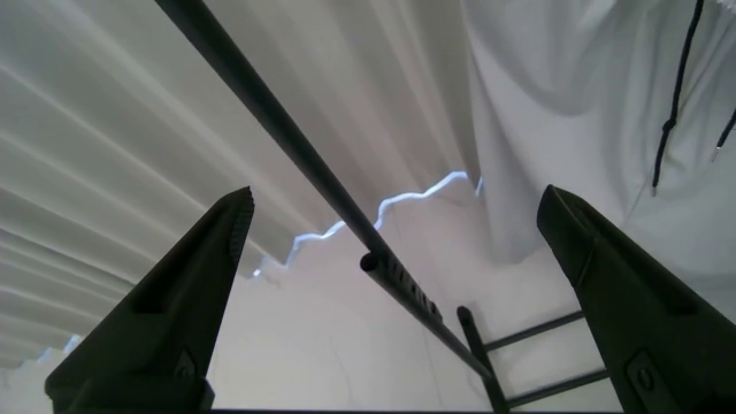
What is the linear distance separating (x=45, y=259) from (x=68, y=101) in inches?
26.20

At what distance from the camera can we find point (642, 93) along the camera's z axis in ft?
1.105

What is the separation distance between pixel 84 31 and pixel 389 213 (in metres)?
1.029

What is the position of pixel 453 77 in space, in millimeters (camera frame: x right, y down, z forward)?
(252, -372, 1058)

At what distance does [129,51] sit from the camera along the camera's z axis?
839mm

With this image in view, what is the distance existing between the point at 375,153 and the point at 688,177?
0.917m

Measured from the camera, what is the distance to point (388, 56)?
0.980m

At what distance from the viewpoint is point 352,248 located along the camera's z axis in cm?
141.8

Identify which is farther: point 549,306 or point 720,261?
point 549,306

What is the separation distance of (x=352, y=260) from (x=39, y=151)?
96.8 centimetres

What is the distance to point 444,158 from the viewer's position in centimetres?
130.4

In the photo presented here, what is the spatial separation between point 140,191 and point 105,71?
38.1 cm

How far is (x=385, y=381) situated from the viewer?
1100 mm

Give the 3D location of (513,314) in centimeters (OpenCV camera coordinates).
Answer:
(41.8, 30.0, 104.7)

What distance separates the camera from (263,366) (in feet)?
4.267

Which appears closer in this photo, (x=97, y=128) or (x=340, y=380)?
(x=97, y=128)

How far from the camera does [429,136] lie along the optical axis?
3.984ft

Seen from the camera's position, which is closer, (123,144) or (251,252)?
(123,144)

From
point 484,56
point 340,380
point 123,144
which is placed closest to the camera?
point 484,56

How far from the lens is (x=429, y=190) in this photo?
1.413 metres

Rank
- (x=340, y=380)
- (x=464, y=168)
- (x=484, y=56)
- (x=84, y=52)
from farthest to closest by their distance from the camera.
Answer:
(x=464, y=168)
(x=340, y=380)
(x=84, y=52)
(x=484, y=56)

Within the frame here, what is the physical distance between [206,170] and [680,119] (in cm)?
111.4

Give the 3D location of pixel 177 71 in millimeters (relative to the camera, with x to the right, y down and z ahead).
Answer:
(-456, -332, 899)
